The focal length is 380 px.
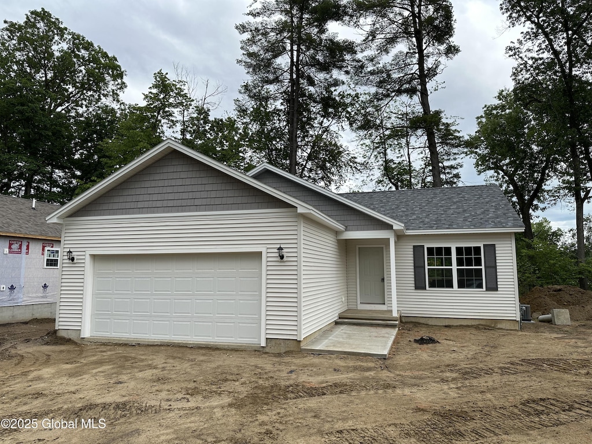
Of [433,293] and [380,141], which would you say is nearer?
[433,293]

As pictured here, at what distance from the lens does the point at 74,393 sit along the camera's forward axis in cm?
527

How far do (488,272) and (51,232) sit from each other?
15.2 m

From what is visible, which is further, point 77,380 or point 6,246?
point 6,246

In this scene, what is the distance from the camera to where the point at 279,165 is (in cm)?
2405

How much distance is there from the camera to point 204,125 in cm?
2395

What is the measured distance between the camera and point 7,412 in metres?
4.62

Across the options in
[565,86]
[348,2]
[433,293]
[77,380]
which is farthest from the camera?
[348,2]

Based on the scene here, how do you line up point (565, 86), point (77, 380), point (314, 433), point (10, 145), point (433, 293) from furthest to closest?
point (10, 145) > point (565, 86) > point (433, 293) > point (77, 380) > point (314, 433)

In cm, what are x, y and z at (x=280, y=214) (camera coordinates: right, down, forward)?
(-32, -15, 789)

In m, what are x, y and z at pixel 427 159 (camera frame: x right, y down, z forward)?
(8.52, -4.07, 24.53)

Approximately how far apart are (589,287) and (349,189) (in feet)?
47.7

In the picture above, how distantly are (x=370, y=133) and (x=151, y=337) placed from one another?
63.0 ft

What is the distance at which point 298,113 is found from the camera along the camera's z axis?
22531mm

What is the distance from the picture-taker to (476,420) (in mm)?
4238

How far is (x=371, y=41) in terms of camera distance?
21125mm

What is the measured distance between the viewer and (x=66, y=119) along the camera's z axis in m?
26.6

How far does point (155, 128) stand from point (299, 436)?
22.2 m

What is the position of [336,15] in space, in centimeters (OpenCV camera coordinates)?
(220, -1114, 2045)

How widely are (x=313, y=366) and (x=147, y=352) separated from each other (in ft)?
11.6

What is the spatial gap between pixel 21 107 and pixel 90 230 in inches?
795

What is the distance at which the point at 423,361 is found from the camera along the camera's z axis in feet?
23.0

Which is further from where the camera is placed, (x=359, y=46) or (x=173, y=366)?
(x=359, y=46)
